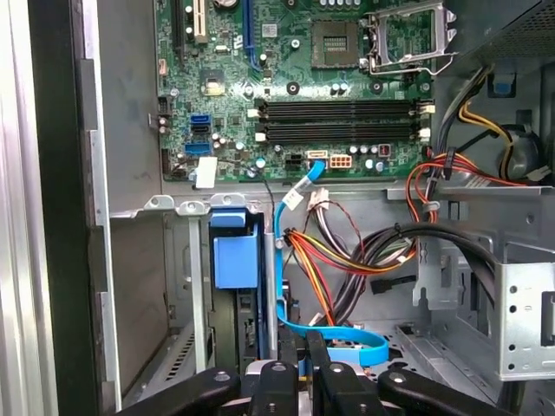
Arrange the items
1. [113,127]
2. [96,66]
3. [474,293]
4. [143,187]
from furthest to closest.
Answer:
[474,293] > [143,187] > [113,127] > [96,66]

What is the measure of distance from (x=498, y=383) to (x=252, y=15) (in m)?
0.340

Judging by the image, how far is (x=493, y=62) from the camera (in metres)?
0.287

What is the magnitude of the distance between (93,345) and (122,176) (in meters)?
0.116

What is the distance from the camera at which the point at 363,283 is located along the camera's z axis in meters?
0.276

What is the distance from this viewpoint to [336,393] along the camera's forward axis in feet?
0.311

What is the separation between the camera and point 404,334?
305 mm

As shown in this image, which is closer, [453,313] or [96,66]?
[96,66]

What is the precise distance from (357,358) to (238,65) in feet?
0.842

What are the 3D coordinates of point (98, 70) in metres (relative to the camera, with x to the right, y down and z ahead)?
(-0.083, -0.066, 0.158)

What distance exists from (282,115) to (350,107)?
0.061m

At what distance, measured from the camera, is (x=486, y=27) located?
24.2cm

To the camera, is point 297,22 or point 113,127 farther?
point 297,22

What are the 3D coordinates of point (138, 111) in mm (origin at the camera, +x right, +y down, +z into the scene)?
(-108, -79, 265)

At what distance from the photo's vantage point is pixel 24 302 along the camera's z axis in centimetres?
33.2

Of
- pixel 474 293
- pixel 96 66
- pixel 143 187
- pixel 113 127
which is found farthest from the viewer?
pixel 474 293

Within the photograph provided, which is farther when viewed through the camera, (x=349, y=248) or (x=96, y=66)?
(x=349, y=248)

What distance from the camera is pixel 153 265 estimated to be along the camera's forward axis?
0.960ft

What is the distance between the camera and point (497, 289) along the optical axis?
0.174 meters

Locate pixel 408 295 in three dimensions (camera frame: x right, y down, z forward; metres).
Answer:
(0.128, 0.082, 0.334)

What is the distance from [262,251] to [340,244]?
0.418 feet

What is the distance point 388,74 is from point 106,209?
10.28 inches

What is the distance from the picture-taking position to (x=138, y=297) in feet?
0.833
